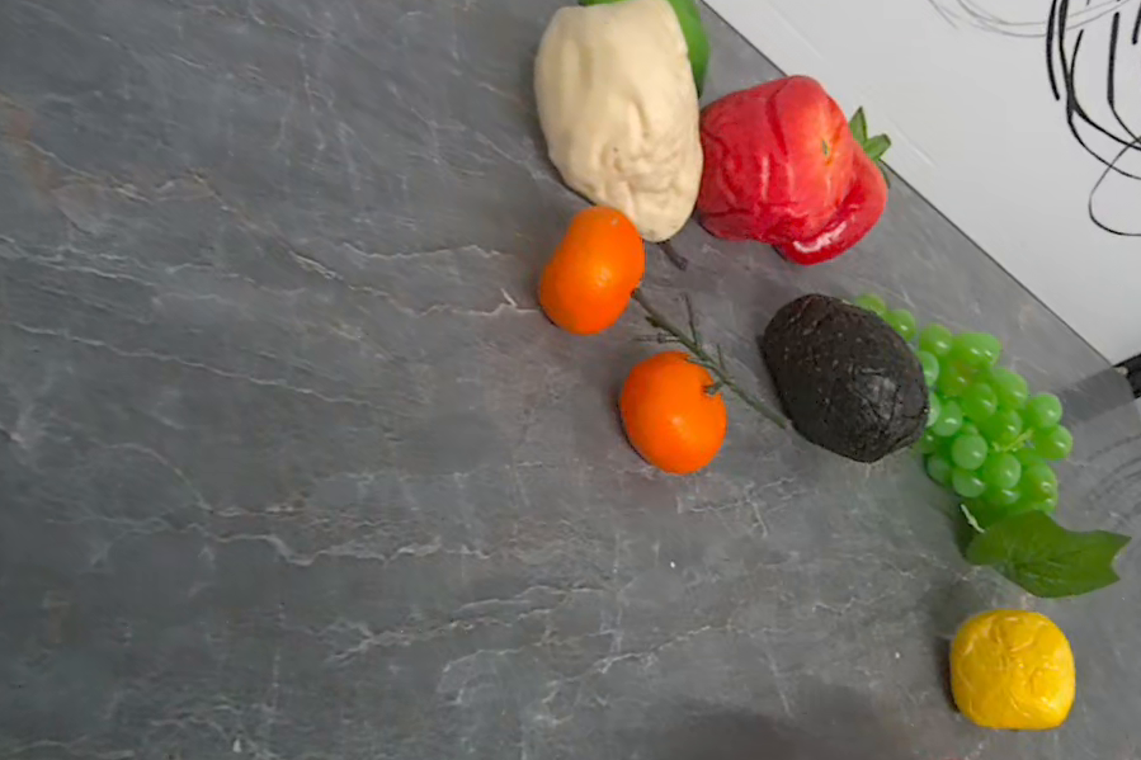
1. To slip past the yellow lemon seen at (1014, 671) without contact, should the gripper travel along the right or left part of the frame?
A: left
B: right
A
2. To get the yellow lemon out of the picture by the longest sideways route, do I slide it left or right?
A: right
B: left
B
